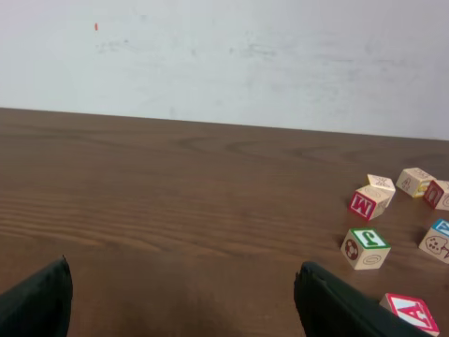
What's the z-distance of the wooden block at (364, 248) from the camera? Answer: Looks like 29.4 cm.
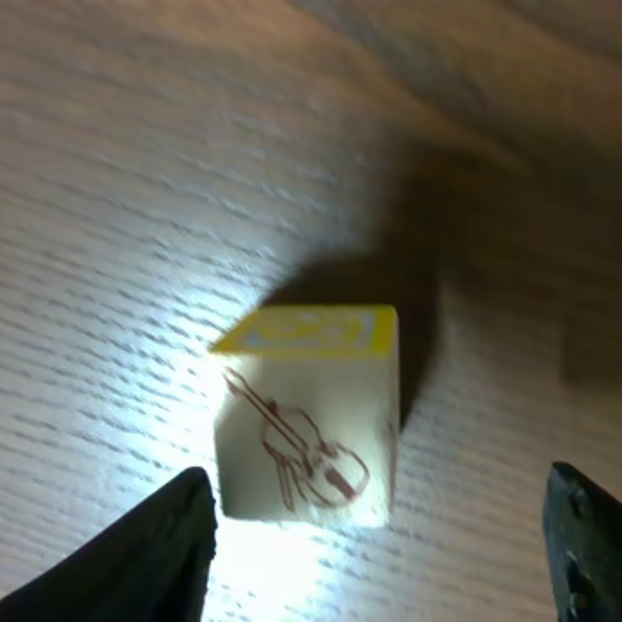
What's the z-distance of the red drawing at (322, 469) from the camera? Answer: Looks like 8.9 cm.
